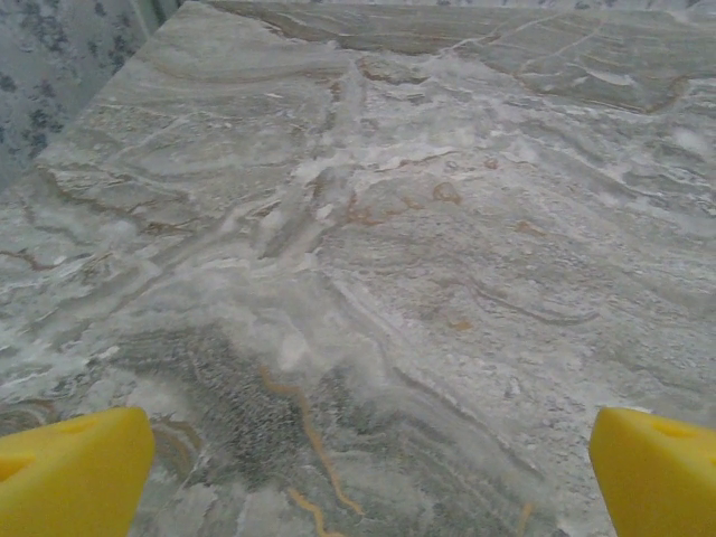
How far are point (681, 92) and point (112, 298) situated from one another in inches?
13.24

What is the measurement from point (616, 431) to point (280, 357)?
11.7cm

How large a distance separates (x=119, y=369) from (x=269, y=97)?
0.625 ft

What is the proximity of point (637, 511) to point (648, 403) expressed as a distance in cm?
8.7

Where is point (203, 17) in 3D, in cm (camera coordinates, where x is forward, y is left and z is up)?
(36.2, 13.4, 21.0)

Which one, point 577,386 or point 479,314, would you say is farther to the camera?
point 479,314

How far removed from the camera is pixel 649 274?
0.605 ft

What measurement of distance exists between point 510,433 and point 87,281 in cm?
18.7

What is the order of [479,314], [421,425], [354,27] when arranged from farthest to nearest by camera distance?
1. [354,27]
2. [479,314]
3. [421,425]

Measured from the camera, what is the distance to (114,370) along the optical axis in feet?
0.55

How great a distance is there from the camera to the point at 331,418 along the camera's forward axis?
15.3cm

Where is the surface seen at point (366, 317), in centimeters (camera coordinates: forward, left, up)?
(17.8, -0.1, -1.9)

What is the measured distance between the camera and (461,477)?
0.459 feet

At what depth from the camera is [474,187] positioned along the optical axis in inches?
8.73

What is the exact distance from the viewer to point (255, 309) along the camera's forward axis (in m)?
0.18

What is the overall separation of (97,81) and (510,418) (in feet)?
1.30

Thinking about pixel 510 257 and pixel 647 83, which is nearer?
pixel 510 257

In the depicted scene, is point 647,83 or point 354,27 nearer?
point 647,83

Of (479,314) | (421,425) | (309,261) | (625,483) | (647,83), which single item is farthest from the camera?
(647,83)

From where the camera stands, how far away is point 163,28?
352mm

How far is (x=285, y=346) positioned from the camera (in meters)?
0.17

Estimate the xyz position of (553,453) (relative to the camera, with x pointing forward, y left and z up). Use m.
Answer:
(0.143, -0.062, -0.061)

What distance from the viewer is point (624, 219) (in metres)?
0.20
